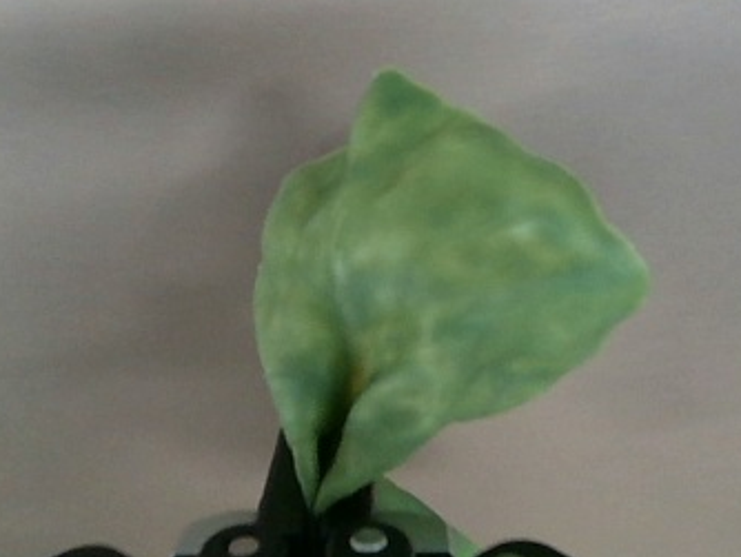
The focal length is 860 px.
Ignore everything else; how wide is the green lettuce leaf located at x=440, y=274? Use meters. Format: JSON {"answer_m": 0.063}
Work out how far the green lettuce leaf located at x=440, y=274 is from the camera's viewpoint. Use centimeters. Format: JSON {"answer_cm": 14.6}
